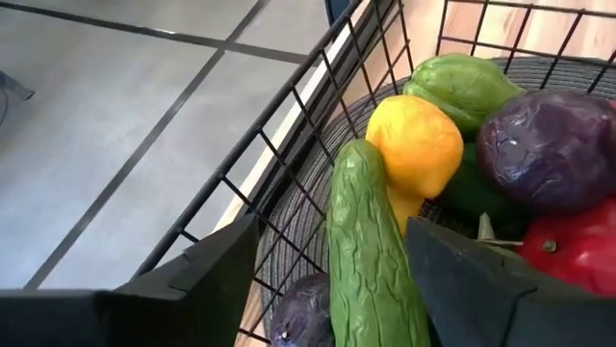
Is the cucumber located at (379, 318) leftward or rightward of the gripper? Right
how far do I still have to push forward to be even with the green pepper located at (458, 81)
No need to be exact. 0.11m
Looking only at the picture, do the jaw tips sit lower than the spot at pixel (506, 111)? Yes
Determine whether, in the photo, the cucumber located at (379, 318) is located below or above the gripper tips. Below
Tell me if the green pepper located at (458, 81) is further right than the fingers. Yes
